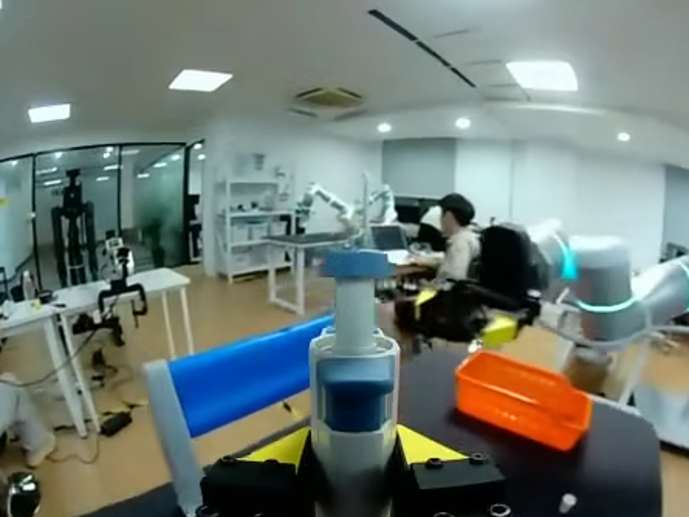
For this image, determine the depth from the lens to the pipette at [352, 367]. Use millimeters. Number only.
87
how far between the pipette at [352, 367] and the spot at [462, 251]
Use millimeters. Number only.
1900
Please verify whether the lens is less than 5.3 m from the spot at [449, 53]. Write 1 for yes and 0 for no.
1
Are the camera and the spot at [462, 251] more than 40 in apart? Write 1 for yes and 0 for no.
1
